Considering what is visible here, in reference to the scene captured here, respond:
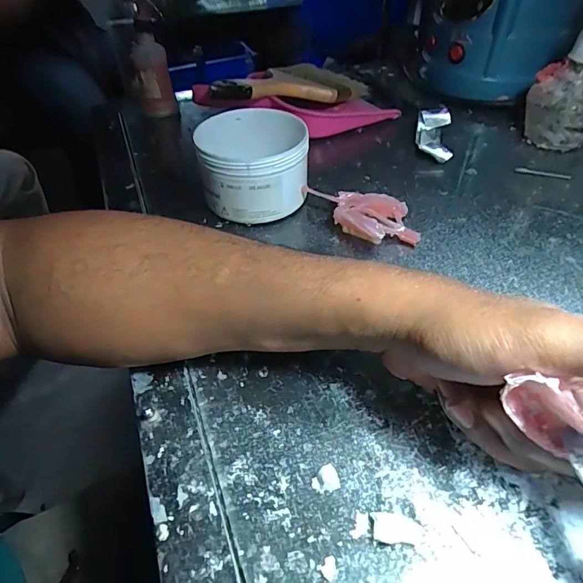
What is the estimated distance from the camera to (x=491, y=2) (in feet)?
1.51

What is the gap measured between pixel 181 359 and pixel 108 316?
5.1 centimetres

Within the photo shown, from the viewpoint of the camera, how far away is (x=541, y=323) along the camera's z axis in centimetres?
15.8

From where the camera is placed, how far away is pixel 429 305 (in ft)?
0.62

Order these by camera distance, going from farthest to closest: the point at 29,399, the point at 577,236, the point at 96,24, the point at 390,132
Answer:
the point at 96,24, the point at 29,399, the point at 390,132, the point at 577,236

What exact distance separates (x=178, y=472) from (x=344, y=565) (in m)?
0.09

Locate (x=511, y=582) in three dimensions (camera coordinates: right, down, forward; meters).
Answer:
(0.092, 0.122, 0.183)

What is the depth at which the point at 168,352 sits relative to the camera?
0.24 m

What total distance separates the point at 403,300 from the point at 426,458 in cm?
8.7

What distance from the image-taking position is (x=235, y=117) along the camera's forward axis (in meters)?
0.38

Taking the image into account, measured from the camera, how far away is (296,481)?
0.21 meters

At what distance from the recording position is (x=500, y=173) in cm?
41.1

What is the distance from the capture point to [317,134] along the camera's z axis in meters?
0.46

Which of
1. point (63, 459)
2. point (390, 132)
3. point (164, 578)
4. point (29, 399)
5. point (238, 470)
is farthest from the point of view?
point (29, 399)

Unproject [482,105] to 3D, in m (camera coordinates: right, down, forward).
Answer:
(0.219, -0.213, 0.501)

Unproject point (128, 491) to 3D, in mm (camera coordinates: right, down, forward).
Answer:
(-170, 209, 456)

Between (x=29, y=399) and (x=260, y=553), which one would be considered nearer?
(x=260, y=553)

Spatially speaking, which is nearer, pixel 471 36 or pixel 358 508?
pixel 358 508

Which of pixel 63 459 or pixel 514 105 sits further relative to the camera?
pixel 63 459

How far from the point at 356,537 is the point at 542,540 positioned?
0.270 feet

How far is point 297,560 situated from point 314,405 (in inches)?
2.99

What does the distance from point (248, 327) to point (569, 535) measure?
0.17 metres

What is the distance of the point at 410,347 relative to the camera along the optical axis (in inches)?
7.82
